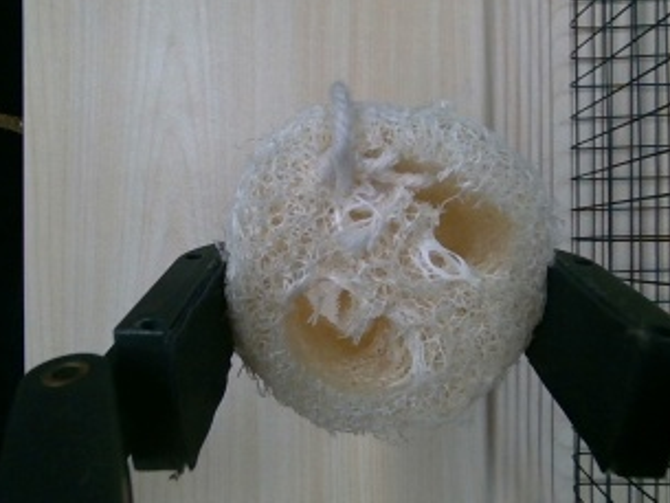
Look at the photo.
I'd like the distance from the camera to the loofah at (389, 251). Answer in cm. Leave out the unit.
8.0

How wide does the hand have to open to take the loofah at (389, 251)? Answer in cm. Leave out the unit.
5.8

